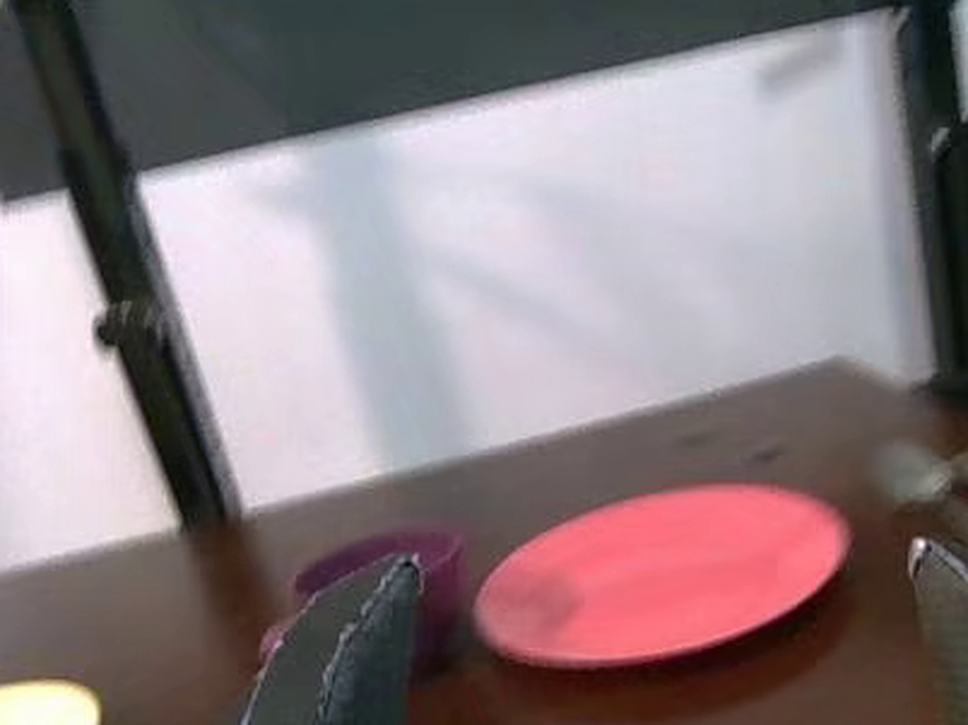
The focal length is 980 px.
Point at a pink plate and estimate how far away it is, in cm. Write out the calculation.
Pixel: (673, 574)
Endpoints: (475, 617), (849, 534)
Apparent size = √((849 − 475)² + (617 − 534)²) = 383 px
Physical size ≈ 19.9 cm
Distance from the camera = focal length × physical size / apparent size = 980 × 19.9 / 383 = 50.9 cm
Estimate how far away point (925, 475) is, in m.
0.563
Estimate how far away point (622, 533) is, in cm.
58.6
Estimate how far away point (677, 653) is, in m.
0.439
